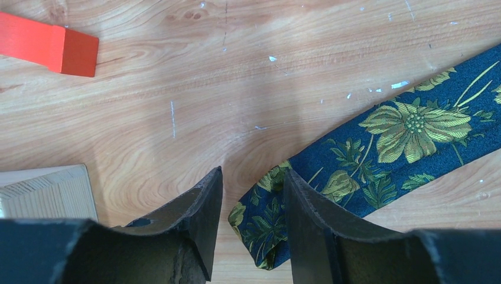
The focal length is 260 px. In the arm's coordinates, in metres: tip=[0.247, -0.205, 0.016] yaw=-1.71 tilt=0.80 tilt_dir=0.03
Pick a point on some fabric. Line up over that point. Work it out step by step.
Fabric: at (430, 130)
Going straight down, the gripper lands at: (254, 171)
Offset right in the picture ≈ 0.093 m
Offset up in the picture ≈ 0.027 m
Picture right, in the arm's axes = (cos(yaw), sin(yaw)) = (cos(-1.71), sin(-1.71)) = (-0.139, -0.990)
Picture up, in the arm's axes = (-sin(yaw), cos(yaw)) = (0.990, -0.139)
Move = offset right × picture right + offset up × picture up = 0.093 × (-0.139, -0.990) + 0.027 × (0.990, -0.139) = (0.014, -0.096) m
Goal = tip + move = (0.247, -0.205) + (0.014, -0.096) = (0.261, -0.301) m
Length of the move = √(0.014² + (-0.096)²) = 0.097 m
Already lined up (within 0.02 m)? 0.097 ≥ 0.02, so no
